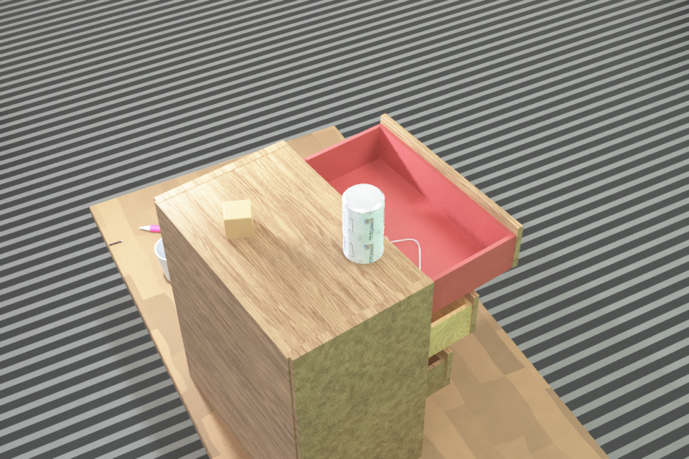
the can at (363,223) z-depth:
152 centimeters
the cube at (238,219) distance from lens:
160 centimeters
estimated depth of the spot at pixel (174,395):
287 centimeters
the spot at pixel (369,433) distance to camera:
172 centimeters
